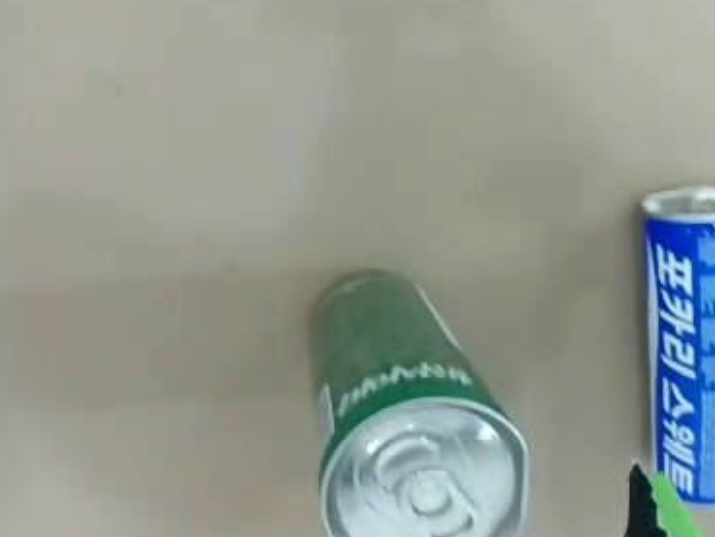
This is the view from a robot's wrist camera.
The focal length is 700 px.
**Question:** Does the spot at pixel (385, 232) lie beyond 70cm of the camera?
**Answer:** no

**Question:** Depth estimate for the spot at pixel (84, 446), please.
**Answer:** 29cm

**Question:** Estimate depth: the spot at pixel (117, 201).
**Answer:** 27cm

**Question:** Could you tell me how far apart the spot at pixel (117, 201) and the spot at pixel (385, 232) really are?
**Answer:** 11cm

**Question:** i need the depth for the spot at pixel (428, 181)
**Answer:** 28cm

**Question:** Now find how far the spot at pixel (393, 220) is from the spot at pixel (84, 446).
**Answer:** 17cm

**Question:** How far does the spot at pixel (255, 59) lie from the point of view of this shot?
**Answer:** 26cm

